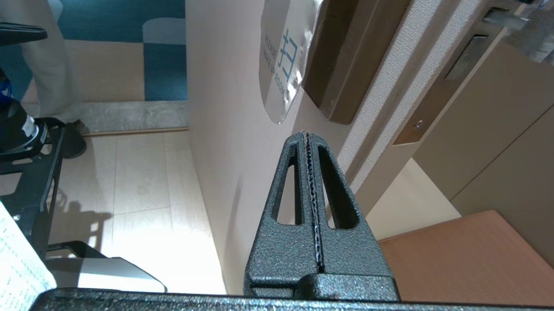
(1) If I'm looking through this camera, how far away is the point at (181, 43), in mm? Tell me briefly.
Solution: Around 1860 mm.
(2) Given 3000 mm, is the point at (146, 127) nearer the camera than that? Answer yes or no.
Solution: Yes.
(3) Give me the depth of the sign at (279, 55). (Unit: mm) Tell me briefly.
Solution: The depth is 185 mm.
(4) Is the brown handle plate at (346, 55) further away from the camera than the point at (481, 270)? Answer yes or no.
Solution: No.
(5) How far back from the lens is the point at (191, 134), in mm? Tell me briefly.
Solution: I'd estimate 1180 mm.
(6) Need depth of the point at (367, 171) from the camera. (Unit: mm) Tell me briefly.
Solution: Depth: 227 mm.
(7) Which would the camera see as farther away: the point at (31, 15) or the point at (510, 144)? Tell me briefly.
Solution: the point at (31, 15)
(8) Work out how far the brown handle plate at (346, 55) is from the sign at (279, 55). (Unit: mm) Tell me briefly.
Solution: About 46 mm.
